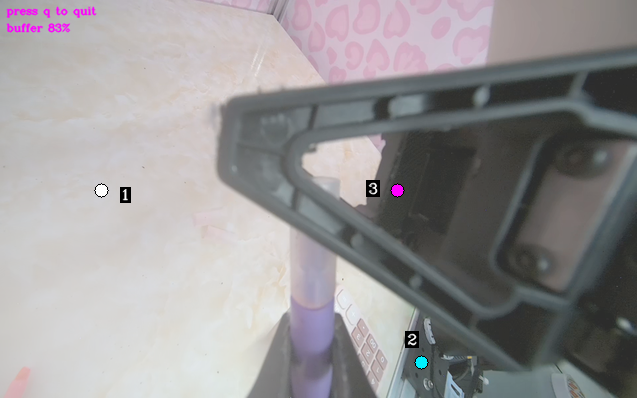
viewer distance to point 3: 3.5 inches
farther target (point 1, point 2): Point 2
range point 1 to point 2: 18.0 inches
